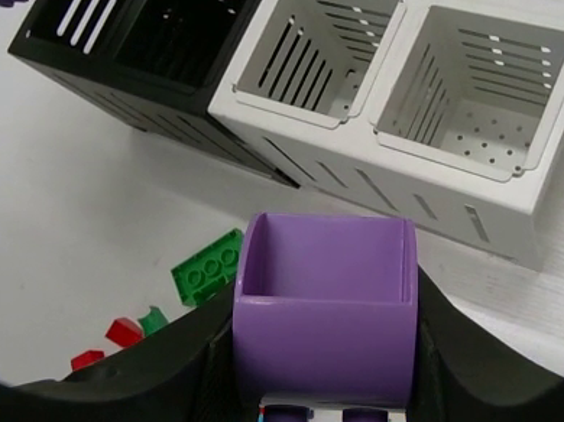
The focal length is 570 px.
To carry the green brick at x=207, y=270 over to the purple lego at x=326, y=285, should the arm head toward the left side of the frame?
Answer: no
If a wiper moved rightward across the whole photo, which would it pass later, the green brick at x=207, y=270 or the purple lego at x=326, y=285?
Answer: the purple lego
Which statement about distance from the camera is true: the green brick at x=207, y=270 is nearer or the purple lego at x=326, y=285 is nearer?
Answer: the purple lego is nearer
